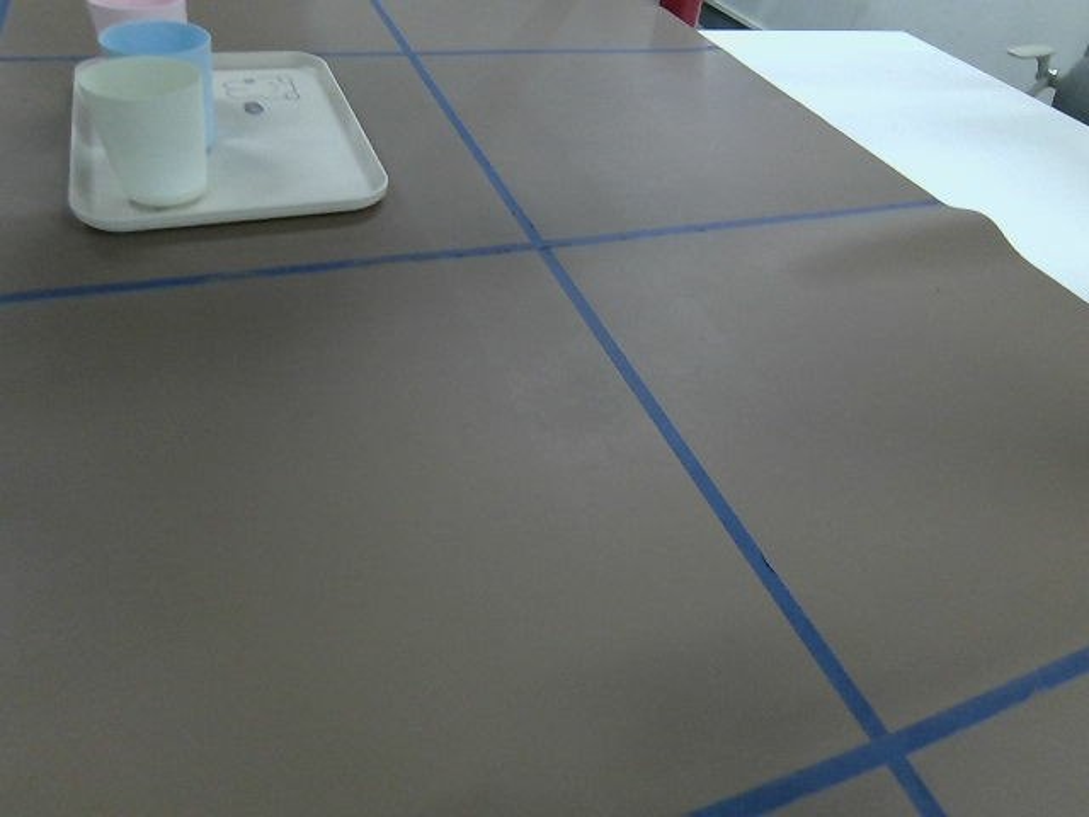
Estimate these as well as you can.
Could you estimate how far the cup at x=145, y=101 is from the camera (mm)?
Roughly 502 mm.
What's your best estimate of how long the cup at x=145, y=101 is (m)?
Roughly 0.099 m.
